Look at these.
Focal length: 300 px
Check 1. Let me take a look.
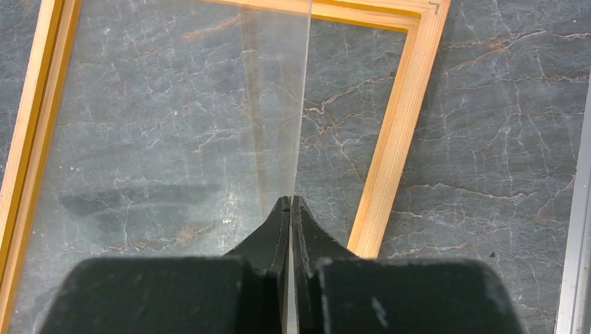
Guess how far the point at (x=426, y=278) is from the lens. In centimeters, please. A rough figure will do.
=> 3
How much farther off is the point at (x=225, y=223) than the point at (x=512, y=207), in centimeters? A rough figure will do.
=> 5
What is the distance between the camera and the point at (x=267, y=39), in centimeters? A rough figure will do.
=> 24
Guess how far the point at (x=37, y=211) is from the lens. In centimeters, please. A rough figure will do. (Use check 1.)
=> 29
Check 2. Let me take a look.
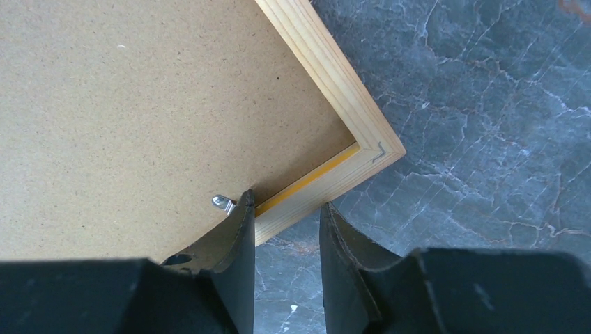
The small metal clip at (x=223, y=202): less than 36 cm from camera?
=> yes
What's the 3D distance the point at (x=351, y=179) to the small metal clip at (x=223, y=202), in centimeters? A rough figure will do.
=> 7
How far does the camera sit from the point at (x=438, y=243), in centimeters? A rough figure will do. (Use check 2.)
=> 18
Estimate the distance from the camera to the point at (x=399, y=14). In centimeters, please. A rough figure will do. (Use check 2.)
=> 12
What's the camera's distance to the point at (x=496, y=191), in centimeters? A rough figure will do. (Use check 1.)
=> 20
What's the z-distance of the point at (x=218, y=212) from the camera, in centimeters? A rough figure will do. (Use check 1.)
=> 25
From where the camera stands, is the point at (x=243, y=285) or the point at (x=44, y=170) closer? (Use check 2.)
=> point at (x=243, y=285)
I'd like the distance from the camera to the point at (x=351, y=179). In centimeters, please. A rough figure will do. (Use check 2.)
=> 14
